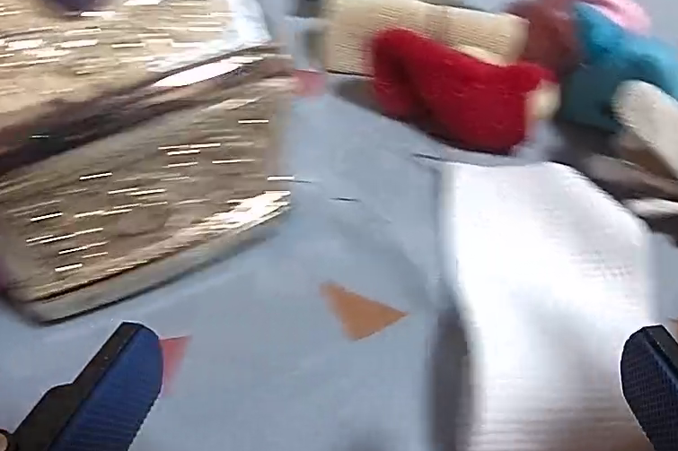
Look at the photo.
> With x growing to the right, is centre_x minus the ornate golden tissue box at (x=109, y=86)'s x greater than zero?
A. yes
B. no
A
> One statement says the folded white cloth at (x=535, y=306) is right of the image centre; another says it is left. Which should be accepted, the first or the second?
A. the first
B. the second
A
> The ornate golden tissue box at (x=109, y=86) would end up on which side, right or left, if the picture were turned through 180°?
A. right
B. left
A
